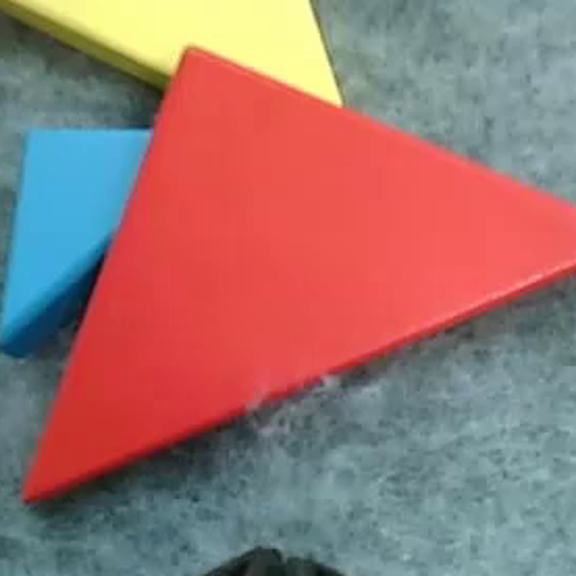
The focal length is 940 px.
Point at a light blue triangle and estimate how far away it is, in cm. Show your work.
Pixel: (77, 175)
Endpoints: (58, 330), (88, 130)
Span in pixels = sqrt((88 - 58)**2 + (330 - 130)**2) = 202 px
Actual span ~ 3.0 cm
Depth = focal length * actual span / span in pixels = 940 * 3.0 / 202 = 14.0 cm
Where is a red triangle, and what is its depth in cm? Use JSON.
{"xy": [300, 238], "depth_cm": 12.7}
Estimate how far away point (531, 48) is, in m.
0.145
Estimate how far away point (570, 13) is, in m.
0.146
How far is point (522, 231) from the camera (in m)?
0.128
